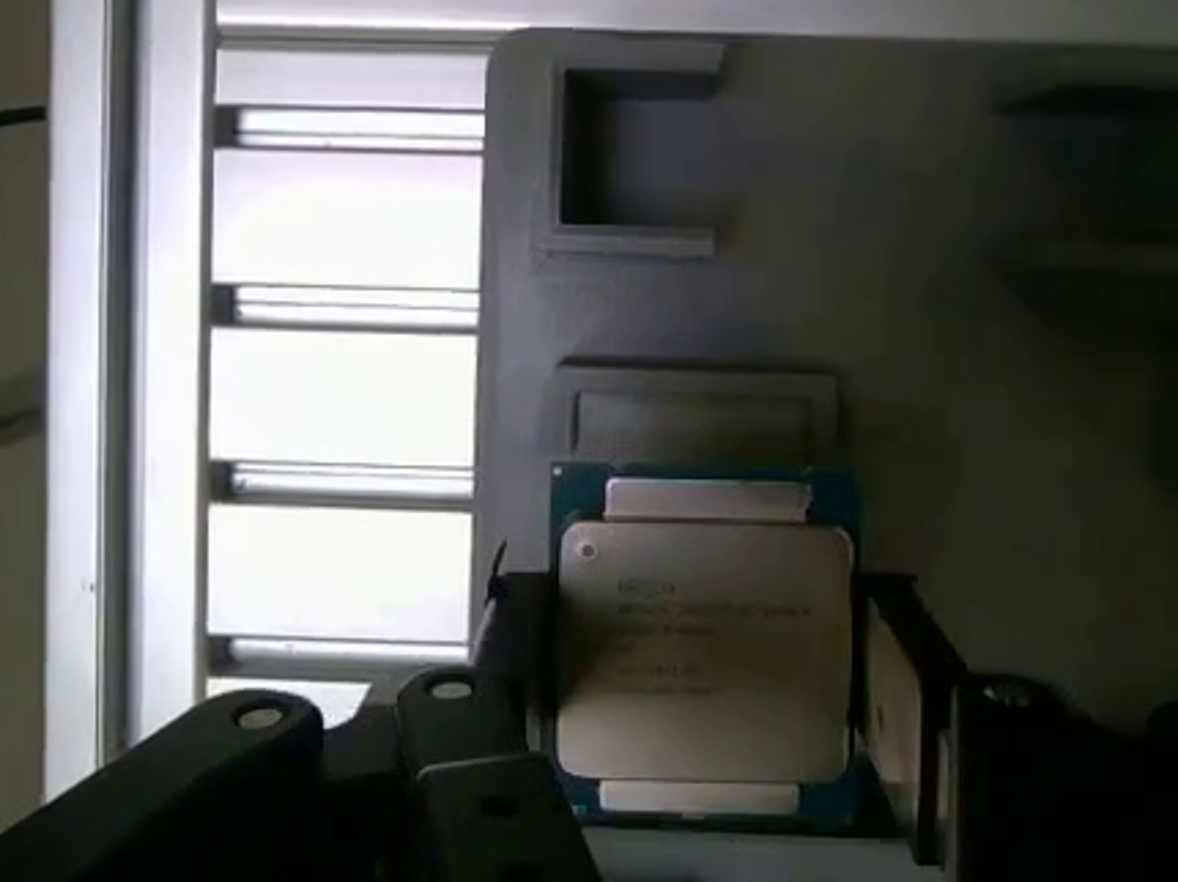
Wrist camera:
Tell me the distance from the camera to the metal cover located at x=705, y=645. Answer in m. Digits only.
0.154

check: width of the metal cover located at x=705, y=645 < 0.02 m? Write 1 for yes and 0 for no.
0

